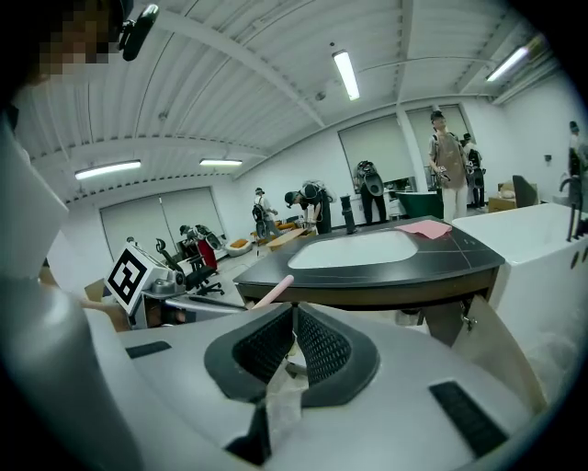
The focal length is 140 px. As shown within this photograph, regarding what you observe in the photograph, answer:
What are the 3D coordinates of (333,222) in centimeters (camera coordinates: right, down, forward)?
(107.5, -36.5, 367.7)

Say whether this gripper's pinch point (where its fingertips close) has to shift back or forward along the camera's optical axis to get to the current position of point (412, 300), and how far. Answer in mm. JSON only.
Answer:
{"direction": "forward", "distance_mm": 127}

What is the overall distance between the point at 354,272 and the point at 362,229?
1.302 feet

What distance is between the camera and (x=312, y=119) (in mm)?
2769

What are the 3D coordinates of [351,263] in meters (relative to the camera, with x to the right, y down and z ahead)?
(0.166, 0.081, 0.384)

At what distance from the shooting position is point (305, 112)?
2464 millimetres

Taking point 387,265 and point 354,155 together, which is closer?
point 387,265

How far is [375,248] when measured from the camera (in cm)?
42.4

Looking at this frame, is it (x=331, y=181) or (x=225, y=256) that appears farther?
(x=225, y=256)

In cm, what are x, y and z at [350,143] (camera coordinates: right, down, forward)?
(145.1, -236.5, 307.6)

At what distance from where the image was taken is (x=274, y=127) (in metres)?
2.772

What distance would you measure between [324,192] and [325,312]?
2.608 metres

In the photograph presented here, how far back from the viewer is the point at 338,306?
0.322 m

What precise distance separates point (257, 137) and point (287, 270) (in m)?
3.736

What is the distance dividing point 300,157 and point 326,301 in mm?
4125

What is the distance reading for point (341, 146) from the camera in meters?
3.164

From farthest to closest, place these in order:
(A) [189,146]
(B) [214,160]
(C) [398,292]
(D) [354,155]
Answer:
(D) [354,155]
(B) [214,160]
(A) [189,146]
(C) [398,292]

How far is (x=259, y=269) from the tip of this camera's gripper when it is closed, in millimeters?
463

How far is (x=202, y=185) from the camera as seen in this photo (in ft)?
13.119

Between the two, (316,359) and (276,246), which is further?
(276,246)

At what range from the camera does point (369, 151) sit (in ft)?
9.600

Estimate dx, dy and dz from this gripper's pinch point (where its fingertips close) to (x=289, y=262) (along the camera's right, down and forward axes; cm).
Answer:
(-1.0, 5.0, 42.0)

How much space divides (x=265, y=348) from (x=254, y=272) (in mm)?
484

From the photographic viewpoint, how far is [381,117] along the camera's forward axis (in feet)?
8.124

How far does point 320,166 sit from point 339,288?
12.692ft

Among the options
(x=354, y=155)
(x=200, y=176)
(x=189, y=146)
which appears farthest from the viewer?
(x=200, y=176)

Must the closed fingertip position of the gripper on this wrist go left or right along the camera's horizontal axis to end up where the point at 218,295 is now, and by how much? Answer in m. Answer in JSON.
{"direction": "left", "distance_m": 1.199}
